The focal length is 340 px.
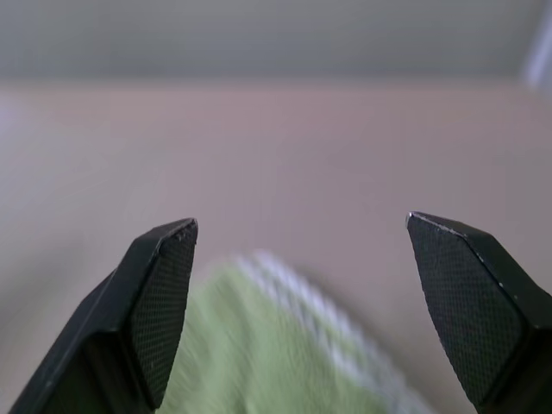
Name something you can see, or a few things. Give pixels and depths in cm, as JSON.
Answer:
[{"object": "towel", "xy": [276, 354], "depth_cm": 18.5}]

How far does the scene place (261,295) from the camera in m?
0.216

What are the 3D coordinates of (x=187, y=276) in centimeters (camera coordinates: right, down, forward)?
(-2.3, 1.9, 9.4)

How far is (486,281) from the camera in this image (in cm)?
6.7

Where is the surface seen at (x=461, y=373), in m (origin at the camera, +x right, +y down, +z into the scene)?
(0.043, 0.037, 0.075)

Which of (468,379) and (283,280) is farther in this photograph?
(283,280)

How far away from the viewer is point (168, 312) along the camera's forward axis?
0.076 meters

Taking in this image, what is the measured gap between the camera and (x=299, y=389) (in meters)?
0.170

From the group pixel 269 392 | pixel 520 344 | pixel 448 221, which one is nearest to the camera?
pixel 520 344

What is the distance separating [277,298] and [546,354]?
0.165 metres

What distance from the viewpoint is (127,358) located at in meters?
0.059

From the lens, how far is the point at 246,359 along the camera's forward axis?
185 millimetres

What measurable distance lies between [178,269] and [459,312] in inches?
2.62

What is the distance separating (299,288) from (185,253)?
13.8 cm

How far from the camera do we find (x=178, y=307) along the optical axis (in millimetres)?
84

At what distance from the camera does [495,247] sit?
70mm

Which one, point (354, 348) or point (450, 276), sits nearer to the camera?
point (450, 276)

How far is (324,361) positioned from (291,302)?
0.042 m
